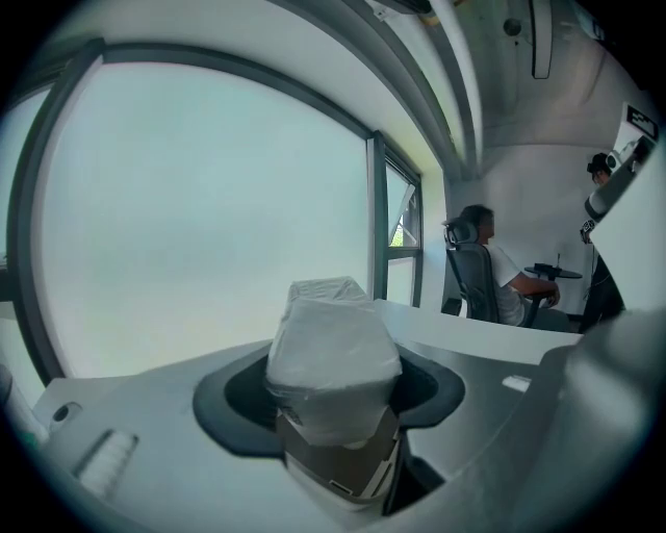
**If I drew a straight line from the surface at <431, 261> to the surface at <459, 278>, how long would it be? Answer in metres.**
approx. 0.604 m

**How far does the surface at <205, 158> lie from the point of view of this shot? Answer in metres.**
approx. 0.386 m

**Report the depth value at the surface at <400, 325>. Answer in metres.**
approx. 0.331 m

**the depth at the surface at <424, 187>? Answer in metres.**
approx. 1.484 m

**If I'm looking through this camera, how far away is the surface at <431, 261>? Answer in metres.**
approx. 1.519 m

